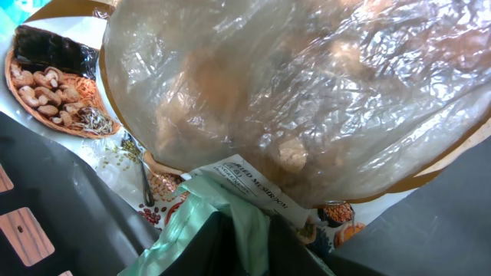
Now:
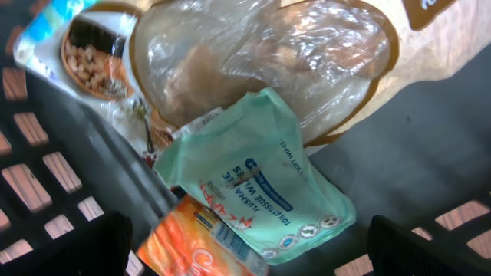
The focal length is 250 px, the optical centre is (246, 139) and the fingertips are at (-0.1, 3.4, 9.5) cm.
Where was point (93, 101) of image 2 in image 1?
[71, 142]
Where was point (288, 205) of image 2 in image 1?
out of view
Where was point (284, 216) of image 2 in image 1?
out of view
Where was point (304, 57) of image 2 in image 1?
[385, 56]
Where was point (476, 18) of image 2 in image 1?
out of view
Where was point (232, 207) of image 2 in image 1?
out of view
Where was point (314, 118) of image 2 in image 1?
[397, 151]
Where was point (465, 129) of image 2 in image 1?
out of view
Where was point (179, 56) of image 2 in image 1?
[167, 72]
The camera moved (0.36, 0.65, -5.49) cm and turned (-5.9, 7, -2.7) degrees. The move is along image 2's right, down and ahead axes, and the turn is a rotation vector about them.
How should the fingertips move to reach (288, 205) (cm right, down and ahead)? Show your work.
Same point in image 1: out of view, so can't triangulate
Depth ≈ 12.9 cm
Right of the camera = (x − centre x) × depth / focal length = (288 − 246) × 12.9 / 250 = 2.2 cm
Down from the camera = (y − centre y) × depth / focal length = (205 − 139) × 12.9 / 250 = 3.4 cm
From the fingertips = (right, down, depth) − fingertips = (2.2, 3.4, 12.9) − (-0.1, 3.4, 9.5) = (2.3, 0.0, 3.4) cm
Is that point where the fingertips would close? no
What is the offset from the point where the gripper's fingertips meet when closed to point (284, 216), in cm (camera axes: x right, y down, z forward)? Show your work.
Same point in image 1: out of view, so can't triangulate
Depth ≈ 13.1 cm
Right of the camera = (x − centre x) × depth / focal length = (284 − 246) × 13.1 / 250 = 2.0 cm
Down from the camera = (y − centre y) × depth / focal length = (216 − 139) × 13.1 / 250 = 4.0 cm
From the fingertips = (right, down, depth) − fingertips = (2.0, 4.0, 13.1) − (-0.1, 3.4, 9.5) = (2.1, 0.6, 3.6) cm
Is that point where the fingertips would close? no
